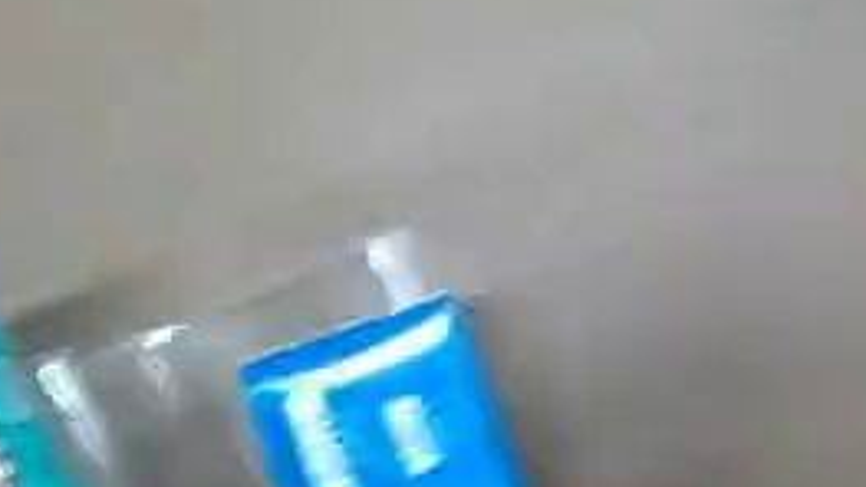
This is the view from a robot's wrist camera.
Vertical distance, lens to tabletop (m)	0.421
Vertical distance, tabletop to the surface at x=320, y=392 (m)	0.083
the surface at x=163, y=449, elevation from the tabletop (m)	0.000
